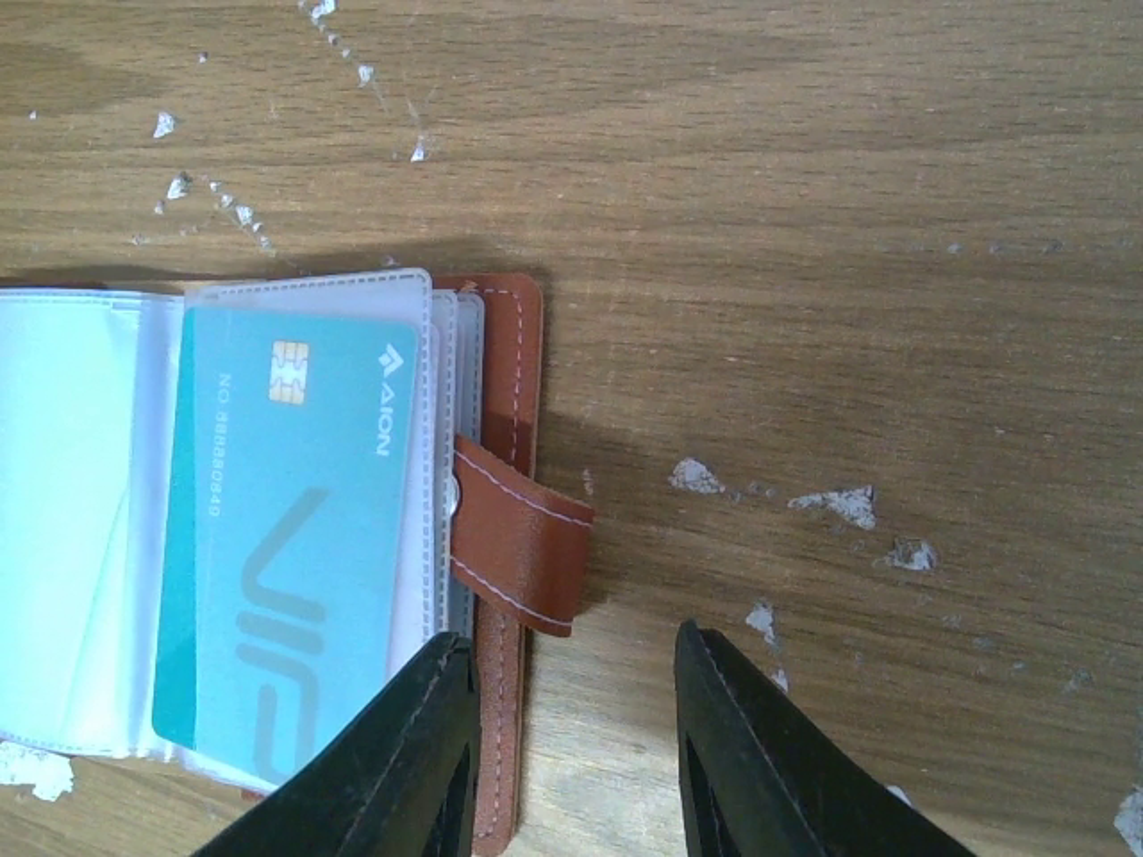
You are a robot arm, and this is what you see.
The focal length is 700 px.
Question: How long do you think the teal credit card at pixel (295, 402) is?
Answer: 3.3 in

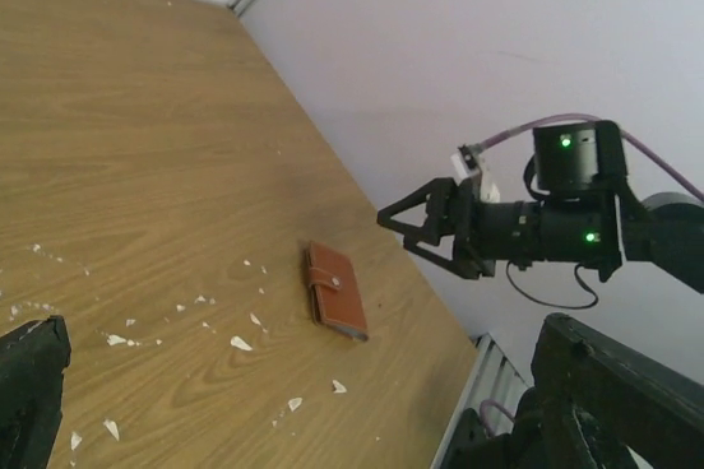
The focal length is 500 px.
Question: How long do you think the reddish-brown card holder at pixel (330, 277) is?
Answer: 4.0 in

